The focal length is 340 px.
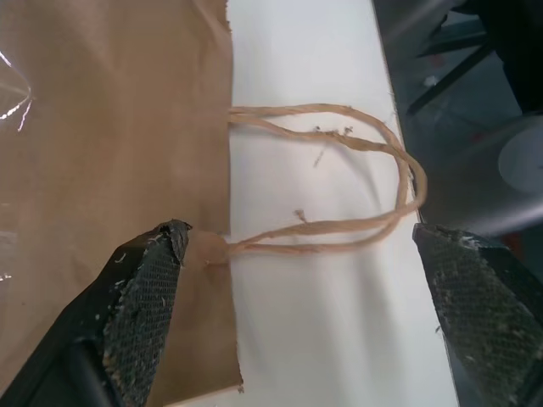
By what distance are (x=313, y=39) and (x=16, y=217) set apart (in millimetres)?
166

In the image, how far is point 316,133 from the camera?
175 millimetres

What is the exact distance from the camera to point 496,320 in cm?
6.7

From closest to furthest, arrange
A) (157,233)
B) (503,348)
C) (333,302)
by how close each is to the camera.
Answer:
(503,348) → (157,233) → (333,302)

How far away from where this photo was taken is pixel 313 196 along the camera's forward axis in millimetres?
169

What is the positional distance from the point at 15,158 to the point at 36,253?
3.1 cm

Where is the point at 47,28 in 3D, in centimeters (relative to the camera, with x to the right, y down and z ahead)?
(-7.7, -6.2, 11.3)

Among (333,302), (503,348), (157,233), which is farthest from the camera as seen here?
(333,302)

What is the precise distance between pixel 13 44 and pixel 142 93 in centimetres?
4.3

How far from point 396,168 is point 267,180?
6.5cm

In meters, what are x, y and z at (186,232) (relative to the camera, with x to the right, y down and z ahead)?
(-0.026, 0.008, 0.103)

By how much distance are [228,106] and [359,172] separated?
0.244 feet

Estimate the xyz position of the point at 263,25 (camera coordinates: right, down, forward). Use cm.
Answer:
(-0.5, -10.6, 19.3)

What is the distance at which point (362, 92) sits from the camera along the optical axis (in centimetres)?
17.8

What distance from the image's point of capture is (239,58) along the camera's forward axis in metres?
0.189

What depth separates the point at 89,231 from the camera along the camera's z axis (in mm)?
114

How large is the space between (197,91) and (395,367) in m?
0.154

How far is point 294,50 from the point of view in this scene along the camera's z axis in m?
0.187

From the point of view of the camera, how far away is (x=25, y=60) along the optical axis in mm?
109

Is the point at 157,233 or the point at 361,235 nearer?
the point at 157,233

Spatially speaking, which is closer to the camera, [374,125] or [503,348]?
[503,348]

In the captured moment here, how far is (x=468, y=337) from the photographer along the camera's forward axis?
7.7 cm
